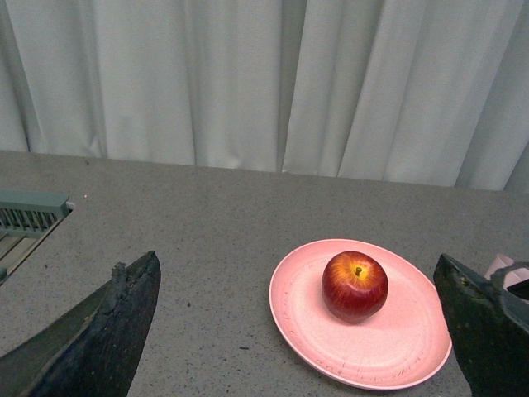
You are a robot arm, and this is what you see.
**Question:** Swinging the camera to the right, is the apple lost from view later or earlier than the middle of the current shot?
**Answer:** later

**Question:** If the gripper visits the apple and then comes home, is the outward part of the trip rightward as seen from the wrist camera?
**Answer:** yes

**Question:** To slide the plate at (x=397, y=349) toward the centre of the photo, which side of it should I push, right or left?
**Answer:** right

